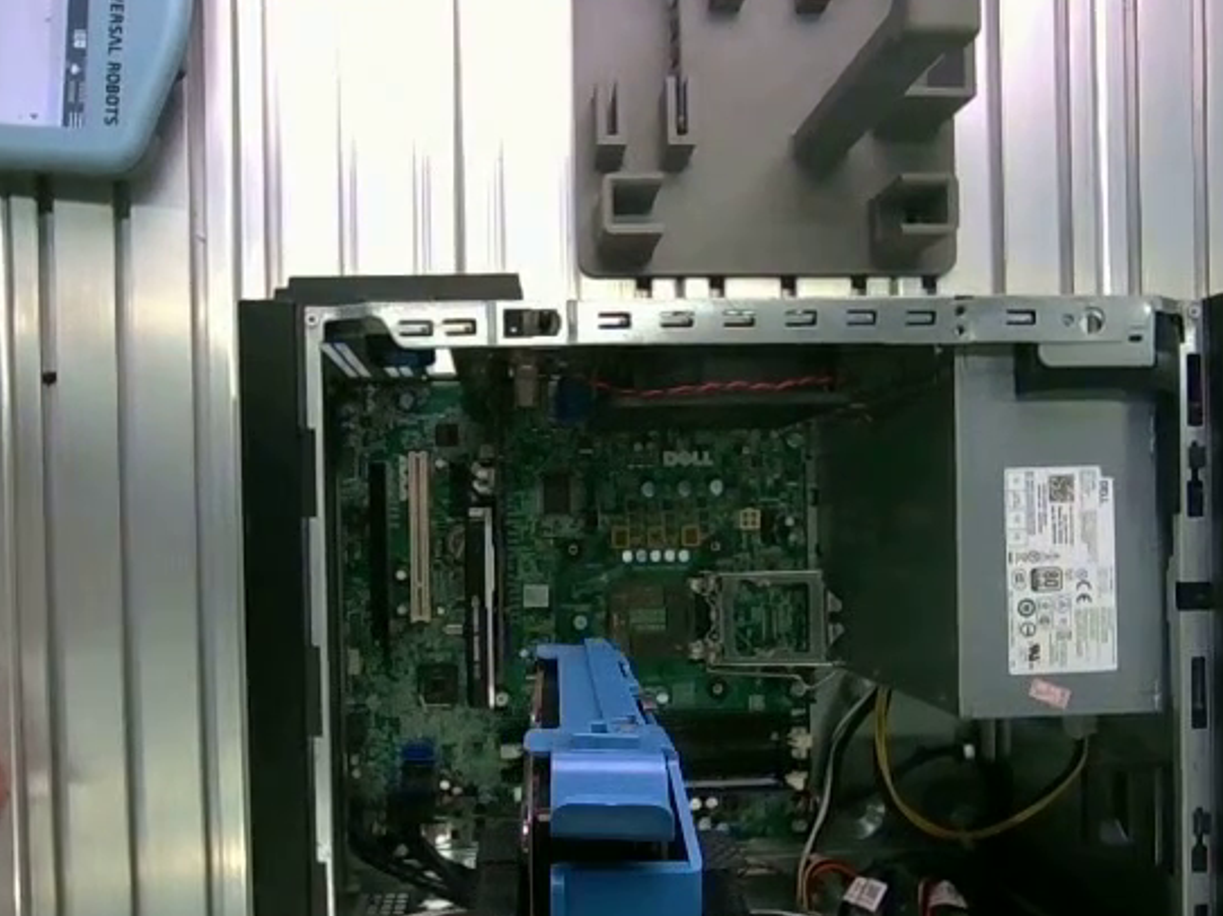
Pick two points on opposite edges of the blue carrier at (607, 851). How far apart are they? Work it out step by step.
Actual span ≈ 2.1 cm
Edges: (552, 855), (698, 845)
Span in the image = √((698 − 552)² + (855 − 845)²) = 146 px
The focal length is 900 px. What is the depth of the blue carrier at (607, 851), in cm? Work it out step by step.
Distance from the camera = focal length × actual span / span in the image = 900 × 2.1 / 146 = 12.9 cm
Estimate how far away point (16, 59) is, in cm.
43.9
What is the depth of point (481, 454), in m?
0.463
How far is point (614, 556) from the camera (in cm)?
46.9
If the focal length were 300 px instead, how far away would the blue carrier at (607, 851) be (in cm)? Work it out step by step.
Distance from the camera = focal length × actual span / span in the image = 300 × 2.1 / 146 = 4.3 cm
